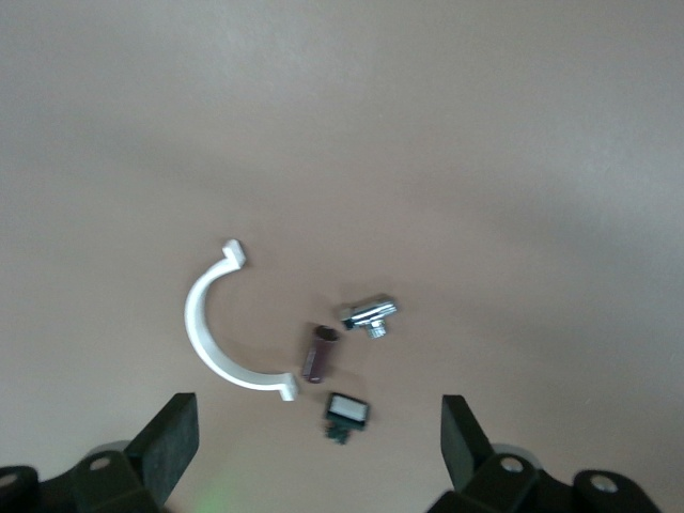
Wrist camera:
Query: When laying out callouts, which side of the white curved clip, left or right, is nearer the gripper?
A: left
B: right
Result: B
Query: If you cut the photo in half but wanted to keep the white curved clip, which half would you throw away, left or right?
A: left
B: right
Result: B
